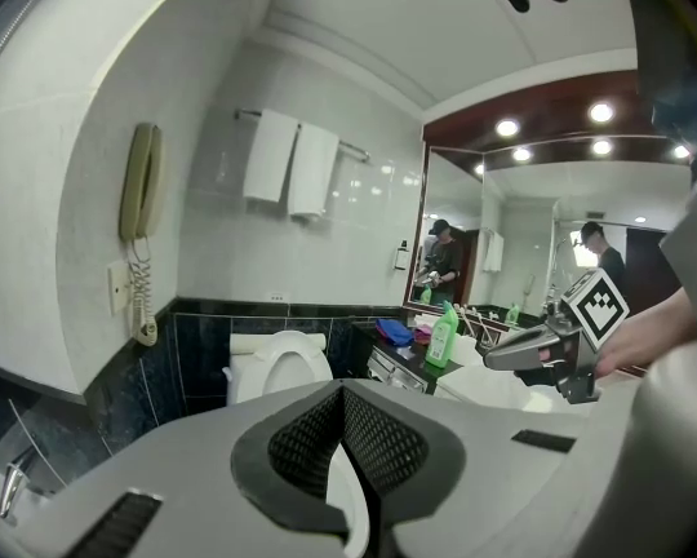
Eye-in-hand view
[request] How much more depth does point (386, 253) have than point (454, 392)?
(A) 0.554 m
(B) 0.268 m
[reply] A
[request] How much more depth does point (430, 260) have than point (306, 137)?
(A) 0.309 m
(B) 0.562 m
(C) 1.020 m
[reply] B
[request] How much more depth does point (305, 251) have than point (174, 216)?
(A) 0.335 m
(B) 0.208 m
(C) 0.129 m
[reply] A
[request] Depth of point (482, 156) from the viewer?
(A) 1.034 m
(B) 0.478 m
(C) 2.236 m
(D) 0.221 m
[reply] A
[request] Measure the straight-line distance from point (482, 156) to point (305, 251).
(A) 1.301 m
(B) 1.900 m
[reply] A
[request] Please give distance of point (174, 216) from point (430, 260).
(A) 0.890 m
(B) 1.343 m
[reply] B
